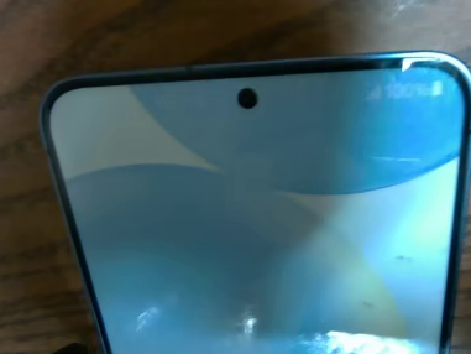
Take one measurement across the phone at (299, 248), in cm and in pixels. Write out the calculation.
True span ≈ 7.9 cm
Opposite edges: (74, 248), (460, 248)
Span in pixels = 460 - 74 = 386 px
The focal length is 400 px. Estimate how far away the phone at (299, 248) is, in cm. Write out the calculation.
Depth = focal length · true span / span in pixels = 400 · 7.9 / 386 = 8.2 cm
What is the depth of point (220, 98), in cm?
7.1
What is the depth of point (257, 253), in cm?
8.1
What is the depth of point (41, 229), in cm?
8.9
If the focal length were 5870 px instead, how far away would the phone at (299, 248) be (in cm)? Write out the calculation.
Depth = focal length · true span / span in pixels = 5870 · 7.9 / 386 = 120.1 cm
